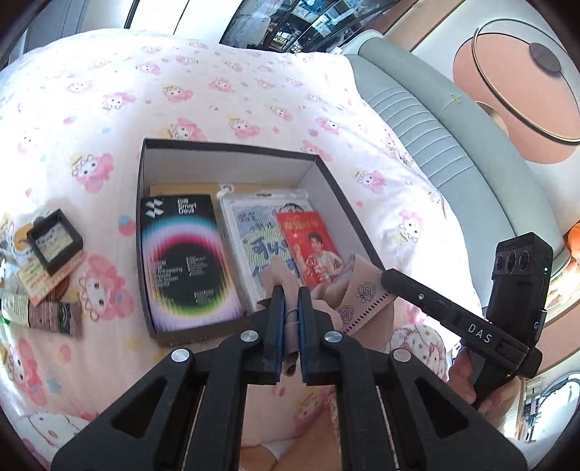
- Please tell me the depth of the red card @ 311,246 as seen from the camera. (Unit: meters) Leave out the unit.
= 0.352
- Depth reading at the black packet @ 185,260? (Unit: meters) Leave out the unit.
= 0.243
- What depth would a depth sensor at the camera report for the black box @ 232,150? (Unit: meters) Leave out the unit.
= 0.305
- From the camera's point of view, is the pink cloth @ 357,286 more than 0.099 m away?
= yep
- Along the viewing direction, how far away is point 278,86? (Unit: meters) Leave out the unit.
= 0.733
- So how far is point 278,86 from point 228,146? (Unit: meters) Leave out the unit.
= 0.635
